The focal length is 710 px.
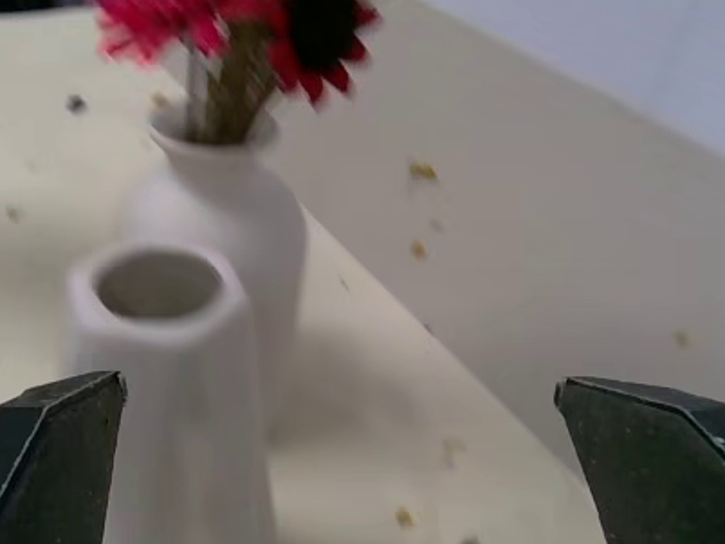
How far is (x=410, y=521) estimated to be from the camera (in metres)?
0.29

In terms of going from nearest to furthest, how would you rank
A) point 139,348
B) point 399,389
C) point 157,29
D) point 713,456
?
1. point 713,456
2. point 139,348
3. point 157,29
4. point 399,389

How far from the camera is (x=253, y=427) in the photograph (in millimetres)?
186

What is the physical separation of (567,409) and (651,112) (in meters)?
0.60

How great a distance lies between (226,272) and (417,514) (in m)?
0.17

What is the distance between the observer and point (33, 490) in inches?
2.53

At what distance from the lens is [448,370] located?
0.38m

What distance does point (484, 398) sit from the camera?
0.37 metres

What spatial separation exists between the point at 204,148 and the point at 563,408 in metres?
0.18

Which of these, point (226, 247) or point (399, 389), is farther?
point (399, 389)

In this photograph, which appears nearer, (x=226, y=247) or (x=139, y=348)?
(x=139, y=348)

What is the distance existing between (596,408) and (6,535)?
0.238ft

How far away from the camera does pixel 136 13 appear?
0.679 ft

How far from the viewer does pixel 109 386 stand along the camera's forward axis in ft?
0.32

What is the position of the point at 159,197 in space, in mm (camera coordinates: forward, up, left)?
(251, 27, 73)

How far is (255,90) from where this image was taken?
0.24 meters

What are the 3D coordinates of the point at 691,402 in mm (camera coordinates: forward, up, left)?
(83, -15, -37)

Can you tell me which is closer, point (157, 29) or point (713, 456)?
point (713, 456)

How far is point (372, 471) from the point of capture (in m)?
0.31

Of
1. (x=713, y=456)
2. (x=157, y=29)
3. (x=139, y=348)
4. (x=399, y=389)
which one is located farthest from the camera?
(x=399, y=389)

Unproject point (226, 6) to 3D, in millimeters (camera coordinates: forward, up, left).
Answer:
(207, 77, 40)

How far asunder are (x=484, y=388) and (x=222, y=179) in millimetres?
195

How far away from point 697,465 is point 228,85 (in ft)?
0.65
